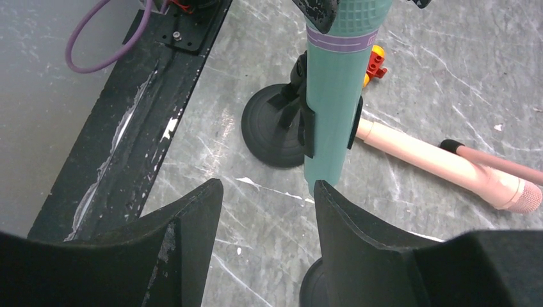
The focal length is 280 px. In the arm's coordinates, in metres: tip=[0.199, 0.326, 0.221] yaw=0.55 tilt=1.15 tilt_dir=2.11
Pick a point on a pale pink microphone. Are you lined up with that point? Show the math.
Pale pink microphone: pixel (508, 192)
Spot straight below the gripper: (268, 214)
Offset right in the image ≈ 0.284 m
Offset up in the image ≈ 0.022 m
Image right, in the arm's axes = (cos(yaw), sin(yaw)) = (cos(0.55), sin(0.55)) = (0.853, 0.523)
Image up, in the arm's axes = (-sin(yaw), cos(yaw)) = (-0.523, 0.853)
Move = offset right * image right + offset up * image up = 0.284 * (0.853, 0.523) + 0.022 * (-0.523, 0.853) = (0.231, 0.167) m
Target = tip + move = (0.199, 0.326) + (0.231, 0.167) = (0.430, 0.493) m
Distance to move = sqrt(0.231^2 + 0.167^2) = 0.285 m
Lined up (within 0.02 m)? 0.285 >= 0.02, so no
